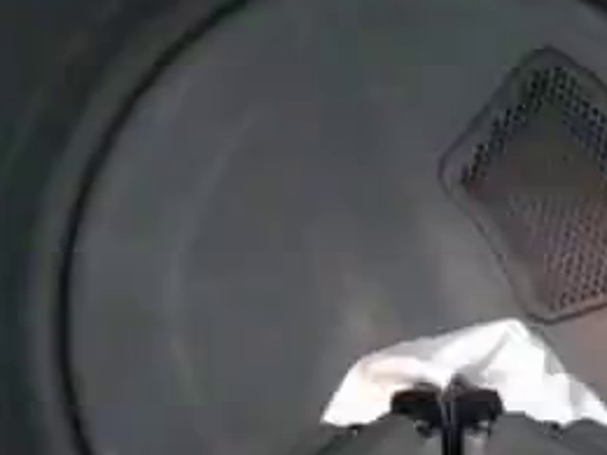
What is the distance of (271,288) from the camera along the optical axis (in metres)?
0.727

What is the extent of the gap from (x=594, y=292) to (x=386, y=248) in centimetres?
19.1

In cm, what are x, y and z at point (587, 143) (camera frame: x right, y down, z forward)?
(25.3, -7.4, 65.8)

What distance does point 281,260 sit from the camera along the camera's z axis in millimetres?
726

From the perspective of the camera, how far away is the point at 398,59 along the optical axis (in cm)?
69.3

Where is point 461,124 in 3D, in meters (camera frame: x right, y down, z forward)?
(0.146, -0.094, 0.692)

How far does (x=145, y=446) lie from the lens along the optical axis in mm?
694

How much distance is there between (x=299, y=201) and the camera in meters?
0.720

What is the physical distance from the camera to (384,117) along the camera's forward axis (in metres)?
0.703

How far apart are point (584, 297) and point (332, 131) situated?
27.3 cm

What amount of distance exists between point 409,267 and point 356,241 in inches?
2.16

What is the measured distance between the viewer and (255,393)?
2.392 ft

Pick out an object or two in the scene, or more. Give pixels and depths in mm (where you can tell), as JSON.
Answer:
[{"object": "steel drum", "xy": [208, 199]}, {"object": "perforated vent", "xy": [573, 187], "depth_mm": 667}, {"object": "white fabric", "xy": [477, 362]}]

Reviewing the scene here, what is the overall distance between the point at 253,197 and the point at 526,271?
25.9cm

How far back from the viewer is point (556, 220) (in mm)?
675
